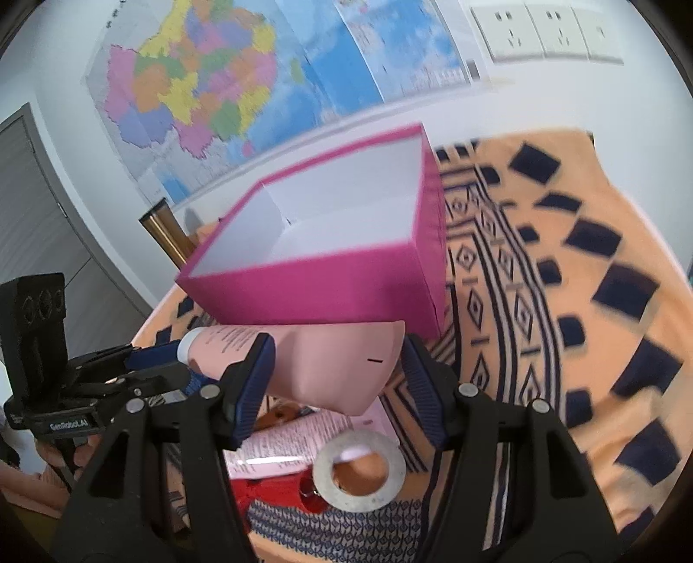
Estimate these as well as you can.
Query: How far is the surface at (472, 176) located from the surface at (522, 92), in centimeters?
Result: It comes to 16.0cm.
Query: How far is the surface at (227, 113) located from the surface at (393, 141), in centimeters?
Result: It comes to 32.7cm.
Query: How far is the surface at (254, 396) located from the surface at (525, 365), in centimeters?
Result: It comes to 18.0cm.
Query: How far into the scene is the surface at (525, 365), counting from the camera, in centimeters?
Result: Close to 15.0cm.
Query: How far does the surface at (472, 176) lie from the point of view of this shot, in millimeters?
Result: The depth is 321mm.
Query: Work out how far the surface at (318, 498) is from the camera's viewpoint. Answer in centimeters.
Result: Depth: 12.9cm.
